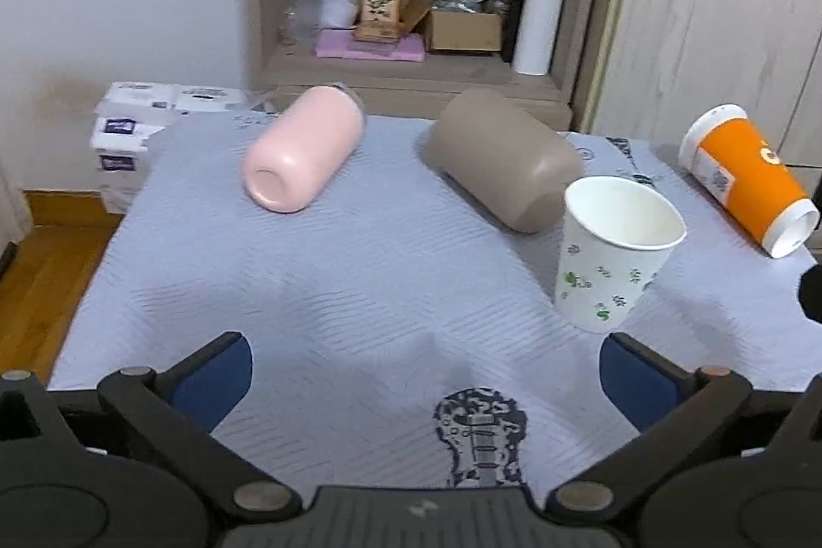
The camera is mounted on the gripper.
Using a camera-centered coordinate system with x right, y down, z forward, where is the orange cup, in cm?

(28.5, -2.6, 41.7)

